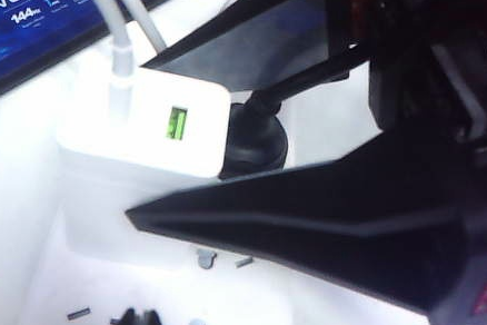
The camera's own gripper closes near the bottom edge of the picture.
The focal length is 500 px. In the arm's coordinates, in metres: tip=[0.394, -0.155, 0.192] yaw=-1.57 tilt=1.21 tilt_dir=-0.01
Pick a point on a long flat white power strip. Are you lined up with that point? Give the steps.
Long flat white power strip: at (159, 287)
Going straight down, the gripper lands: below the image
Gap right in the image ≈ 0.001 m
Gap up in the image ≈ 0.043 m
Image right, in the arm's axes = (cos(yaw), sin(yaw)) = (cos(-1.57), sin(-1.57)) = (0.001, -1.000)
Image up, in the arm's axes = (-sin(yaw), cos(yaw)) = (1.000, 0.001)
Move = gap right * image right + gap up * image up = 0.001 * (0.001, -1.000) + 0.043 * (1.000, 0.001) = (0.043, -0.001) m
Target = tip + move = (0.394, -0.155) + (0.043, -0.001) = (0.437, -0.156) m
Distance to move = sqrt(0.043^2 + (-0.001)^2) = 0.043 m
Lined up (within 0.02 m)? 0.043 >= 0.02, so no
